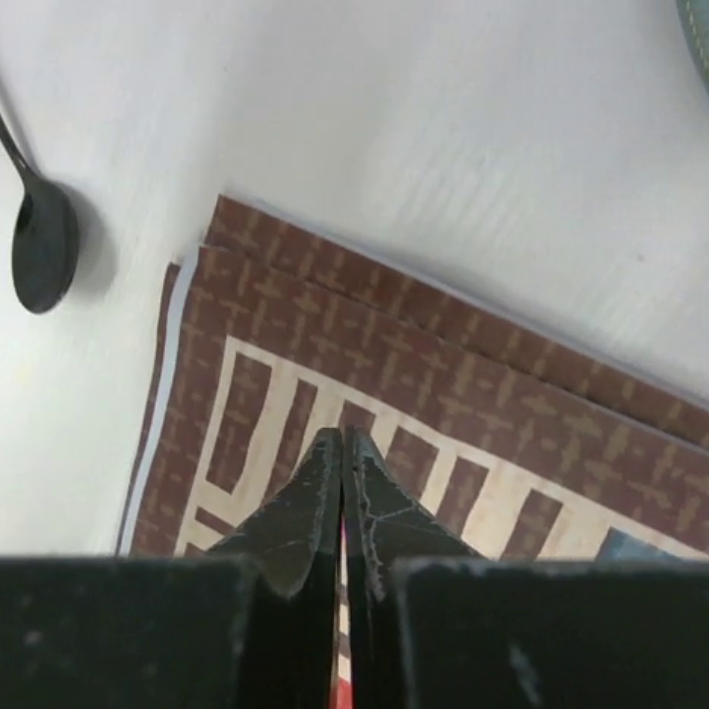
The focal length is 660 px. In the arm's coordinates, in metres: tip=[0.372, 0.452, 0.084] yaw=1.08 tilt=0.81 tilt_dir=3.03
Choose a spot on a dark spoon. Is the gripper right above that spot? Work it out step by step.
Dark spoon: at (47, 233)
Going straight down, the gripper lands at: (420, 388)
Gap right in the image ≈ -0.147 m
Gap up in the image ≈ 0.052 m
Image right, in the arm's axes = (cos(yaw), sin(yaw)) = (cos(1.08), sin(1.08)) = (0.471, 0.882)
Image up, in the arm's axes = (-sin(yaw), cos(yaw)) = (-0.882, 0.471)
Move = gap right · image right + gap up · image up = -0.147 · (0.471, 0.882) + 0.052 · (-0.882, 0.471) = (-0.115, -0.105) m
Target = tip + move = (0.372, 0.452) + (-0.115, -0.105) = (0.257, 0.347) m
Distance to move = √((-0.115)² + (-0.105)²) = 0.156 m
Lined up (within 0.02 m)? 0.156 ≥ 0.02, so no
